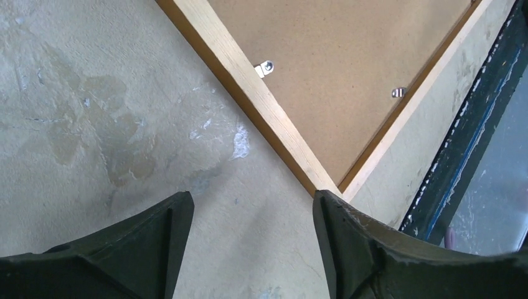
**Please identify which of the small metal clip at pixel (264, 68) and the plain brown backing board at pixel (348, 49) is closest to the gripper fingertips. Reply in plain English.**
The small metal clip.

